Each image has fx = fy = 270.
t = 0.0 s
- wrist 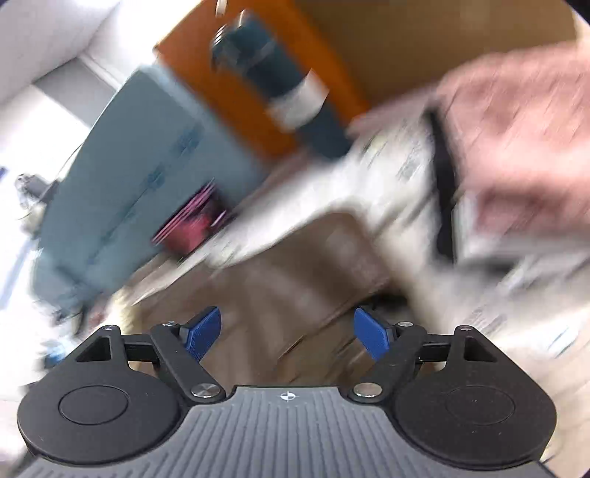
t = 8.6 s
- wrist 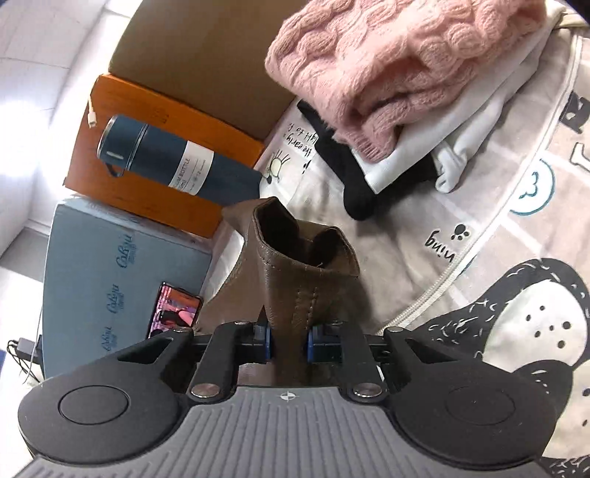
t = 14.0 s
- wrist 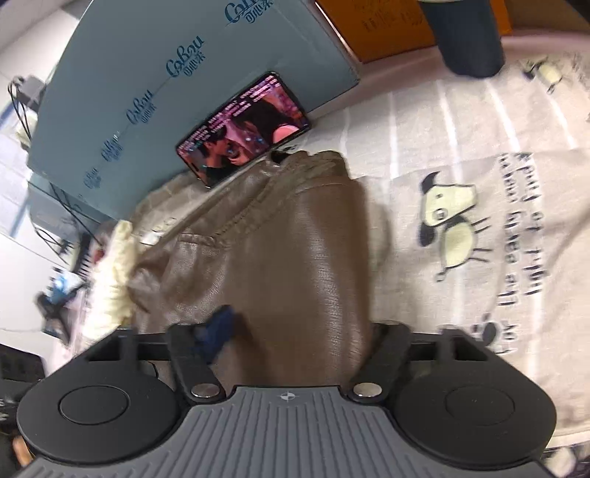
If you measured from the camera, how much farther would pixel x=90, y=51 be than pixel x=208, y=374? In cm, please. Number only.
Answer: 12.7
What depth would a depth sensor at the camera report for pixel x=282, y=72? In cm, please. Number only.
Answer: 24.7
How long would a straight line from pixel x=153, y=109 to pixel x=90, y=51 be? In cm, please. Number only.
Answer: 11.6
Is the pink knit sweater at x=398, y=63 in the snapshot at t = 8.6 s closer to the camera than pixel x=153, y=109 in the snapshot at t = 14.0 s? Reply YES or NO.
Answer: YES
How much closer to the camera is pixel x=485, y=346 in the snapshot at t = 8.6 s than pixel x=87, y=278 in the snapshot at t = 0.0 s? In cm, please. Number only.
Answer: 43.9
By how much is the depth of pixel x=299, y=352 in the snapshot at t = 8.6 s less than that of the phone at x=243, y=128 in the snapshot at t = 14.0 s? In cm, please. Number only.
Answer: 18.0
